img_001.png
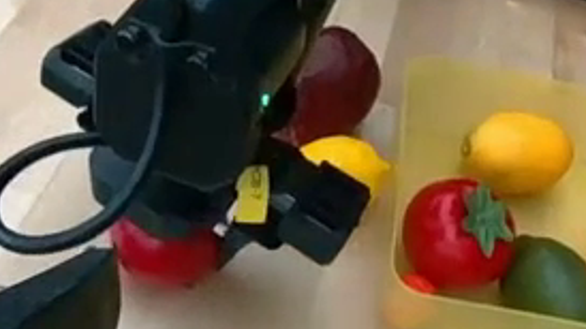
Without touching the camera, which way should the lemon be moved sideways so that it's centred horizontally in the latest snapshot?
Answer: left
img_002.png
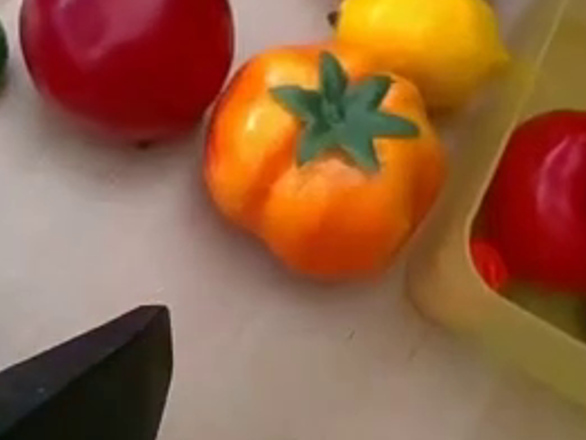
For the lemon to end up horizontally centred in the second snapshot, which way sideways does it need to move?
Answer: left
